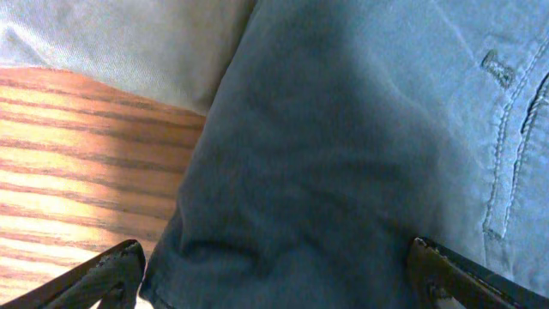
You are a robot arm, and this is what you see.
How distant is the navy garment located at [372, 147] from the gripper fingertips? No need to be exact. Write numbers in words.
five centimetres

